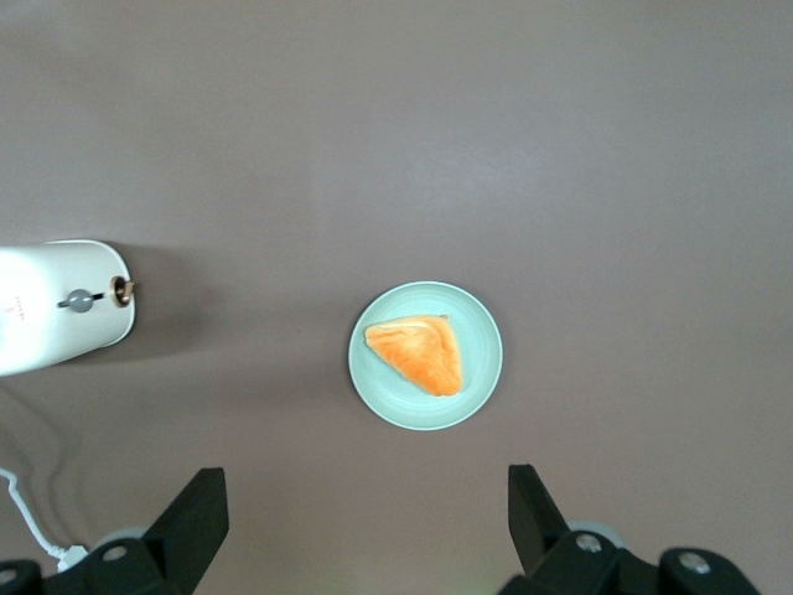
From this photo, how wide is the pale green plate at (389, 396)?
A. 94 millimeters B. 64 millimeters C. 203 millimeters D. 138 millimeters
C.
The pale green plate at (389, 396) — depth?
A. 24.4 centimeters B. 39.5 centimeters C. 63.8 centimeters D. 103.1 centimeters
C.
